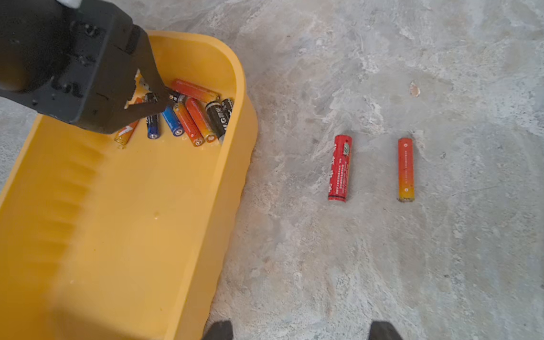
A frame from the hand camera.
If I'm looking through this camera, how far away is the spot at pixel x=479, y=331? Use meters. About 0.195 m from the camera.
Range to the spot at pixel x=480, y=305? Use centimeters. It's about 19.9 cm away.
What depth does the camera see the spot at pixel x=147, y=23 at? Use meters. The camera is 0.361 m from the spot at pixel x=147, y=23.
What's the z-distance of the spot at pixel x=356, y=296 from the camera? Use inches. 8.8 in or so.
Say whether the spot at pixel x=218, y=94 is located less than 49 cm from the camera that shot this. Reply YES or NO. YES.
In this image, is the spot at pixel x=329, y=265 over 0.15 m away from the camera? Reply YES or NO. YES.
